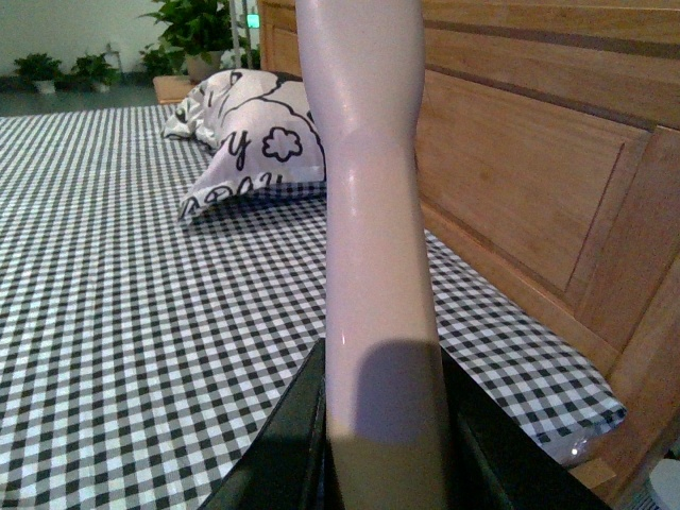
Measured from the camera, the spot at [207, 299] is 55 centimeters away.
Seen from the camera, the spot at [282, 443] lies at a depth of 7 centimeters.
The camera is separated from the spot at [506, 334] by 51 centimeters.
Of the two, the spot at [352, 230] and the spot at [444, 295], the farther is the spot at [444, 295].
Seen from the camera, the spot at [37, 262] lies at a depth of 62 centimeters.
